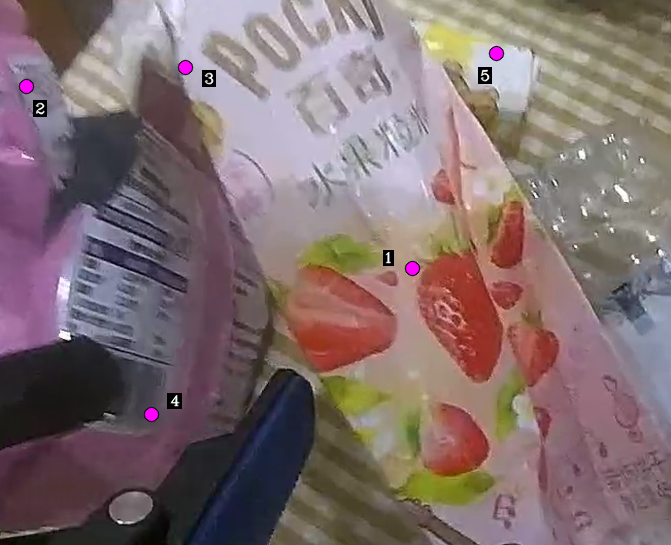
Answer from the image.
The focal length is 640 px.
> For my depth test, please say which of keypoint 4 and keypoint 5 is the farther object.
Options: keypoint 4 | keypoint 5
keypoint 5
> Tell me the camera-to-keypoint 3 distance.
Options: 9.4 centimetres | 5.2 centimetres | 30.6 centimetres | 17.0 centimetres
9.4 centimetres
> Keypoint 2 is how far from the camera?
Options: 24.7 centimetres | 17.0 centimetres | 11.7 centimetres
11.7 centimetres
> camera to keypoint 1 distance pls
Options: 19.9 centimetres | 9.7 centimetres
9.7 centimetres
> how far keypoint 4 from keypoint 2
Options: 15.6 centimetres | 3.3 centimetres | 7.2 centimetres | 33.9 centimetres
7.2 centimetres
